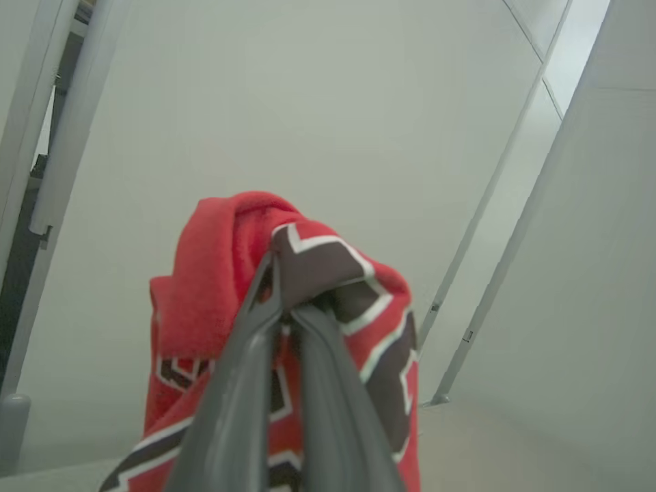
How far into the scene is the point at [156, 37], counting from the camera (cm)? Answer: ~38.7 centimeters
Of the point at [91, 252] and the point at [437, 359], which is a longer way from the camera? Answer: the point at [437, 359]
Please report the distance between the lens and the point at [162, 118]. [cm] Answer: ~42.7 centimeters
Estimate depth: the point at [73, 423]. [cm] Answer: ~50.0 centimeters
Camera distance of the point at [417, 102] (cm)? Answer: ~75.1 centimeters
